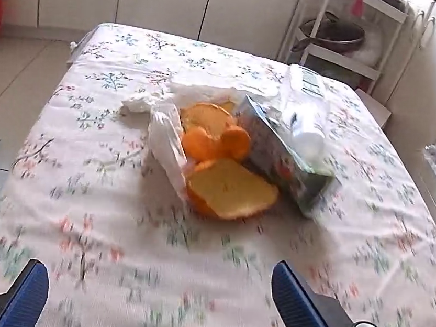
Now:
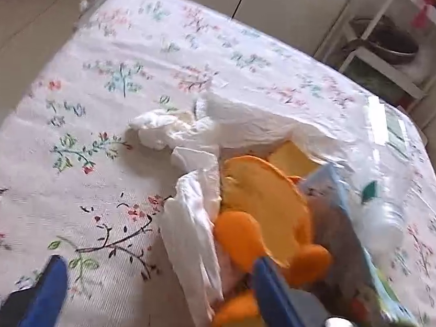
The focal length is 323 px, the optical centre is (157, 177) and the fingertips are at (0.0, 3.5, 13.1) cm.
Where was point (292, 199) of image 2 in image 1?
[224, 115]
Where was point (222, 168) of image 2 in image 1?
[181, 113]
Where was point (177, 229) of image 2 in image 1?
[156, 135]
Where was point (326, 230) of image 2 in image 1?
[253, 134]
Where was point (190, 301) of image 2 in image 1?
[173, 180]
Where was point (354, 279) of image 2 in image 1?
[277, 154]
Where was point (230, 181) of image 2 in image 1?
[187, 120]
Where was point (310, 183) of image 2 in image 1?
[237, 110]
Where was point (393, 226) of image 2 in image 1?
[315, 134]
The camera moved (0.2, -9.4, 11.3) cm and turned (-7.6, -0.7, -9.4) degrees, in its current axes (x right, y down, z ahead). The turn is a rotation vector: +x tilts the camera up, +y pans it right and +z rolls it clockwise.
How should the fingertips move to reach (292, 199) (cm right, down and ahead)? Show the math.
In image 1: (224, 115)
Lens distortion: large, but it has little effect on this depth
Corrected for the turn = (224, 115) rotated by (7.6, 0.7, 9.4) degrees = (244, 82)
Disparity in y = 82 − 199 = -117 px
Pixels from centre = 82 − 177 = -95 px
Depth = (focal length × move down − pixels from centre × move ahead) ÷ disparity = (323 × (-9.4) − (-95) × 11.3) ÷ (-117) = (-3036.2 − (-1073.5)) ÷ (-117) = -1962.7 ÷ (-117) = 16.8 cm
Right of the camera ≈ 7.5 cm
Down from the camera ≈ 1.2 cm
From the fingertips = (right, down, depth) − fingertips = (7.5, 1.2, 16.8) − (0.0, 3.5, 13.1) = (7.5, -2.3, 3.7) cm
Between the fingers? no
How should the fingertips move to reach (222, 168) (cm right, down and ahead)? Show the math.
In image 1: (181, 113)
Lens distortion: small
Corrected for the turn = (181, 113) rotated by (7.6, 0.7, 9.4) degrees = (200, 72)
Disparity in y = 72 − 168 = -96 px
Pixels from centre = 72 − 177 = -105 px
Depth = (focal length × move down − pixels from centre × move ahead) ÷ disparity = (323 × (-9.4) − (-105) × 11.3) ÷ (-96) = (-3036.2 − (-1186.5)) ÷ (-96) = -1849.7 ÷ (-96) = 19.3 cm
Right of the camera = (x − centre x) × depth ÷ focal length = (222 − 157) × 19.3 ÷ 323 = 3.9 cm
Down from the camera = (y − centre y) × depth ÷ focal length = (168 − 177) × 19.3 ÷ 323 = -0.5 cm
From the fingertips = (right, down, depth) − fingertips = (3.9, -0.5, 19.3) − (0.0, 3.5, 13.1) = (3.9, -4.0, 6.2) cm
Between the fingers? no
